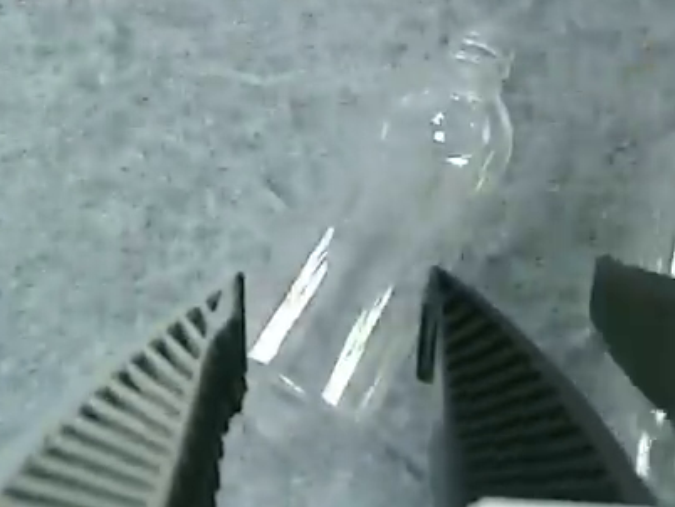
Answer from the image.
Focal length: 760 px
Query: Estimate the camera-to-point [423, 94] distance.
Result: 26.3 cm
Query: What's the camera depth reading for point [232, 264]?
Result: 25.1 cm
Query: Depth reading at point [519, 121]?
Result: 26.0 cm
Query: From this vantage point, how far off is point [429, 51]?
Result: 26.8 cm
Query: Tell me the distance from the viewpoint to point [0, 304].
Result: 25.0 cm
